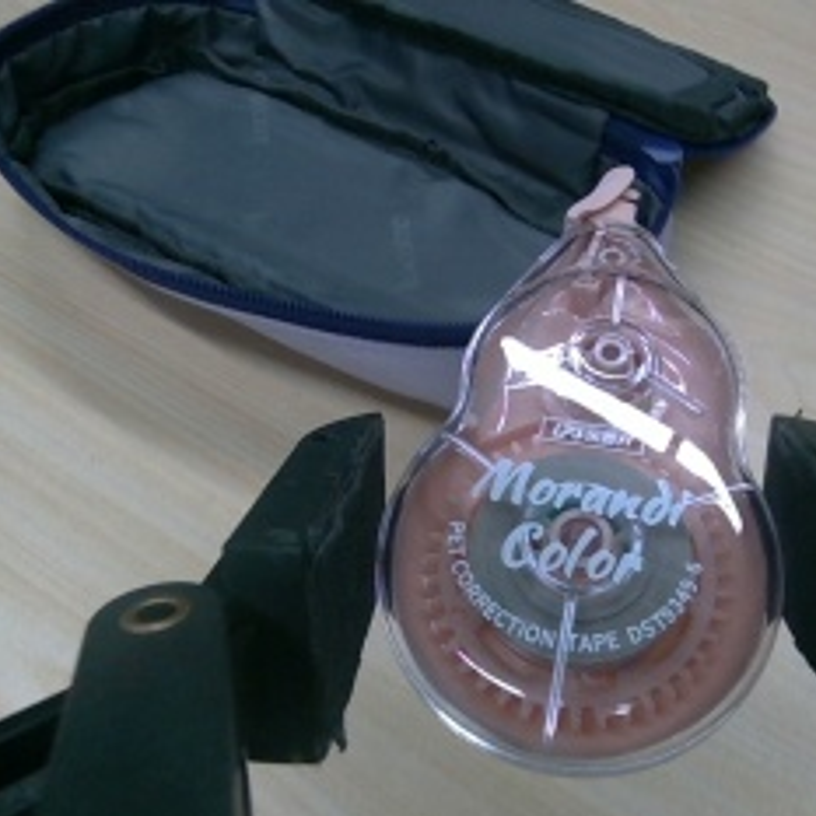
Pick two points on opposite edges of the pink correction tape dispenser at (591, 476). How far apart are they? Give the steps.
Physical span ≈ 4.3 cm
Endpoints: (387, 521), (739, 444)
Span in the image = √((739 - 387)² + (521 - 444)²) = 360 px
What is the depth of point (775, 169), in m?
0.30
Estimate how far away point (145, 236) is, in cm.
24.2
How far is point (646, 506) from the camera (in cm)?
8.3
